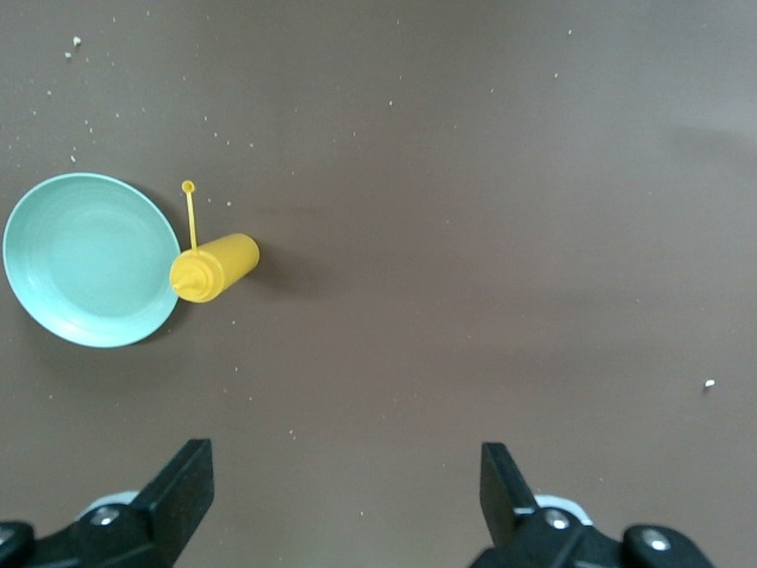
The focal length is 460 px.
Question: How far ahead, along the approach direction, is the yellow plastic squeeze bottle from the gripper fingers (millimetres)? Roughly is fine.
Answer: 236 mm

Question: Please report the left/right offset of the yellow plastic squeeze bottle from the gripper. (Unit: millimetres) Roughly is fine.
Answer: left: 137 mm

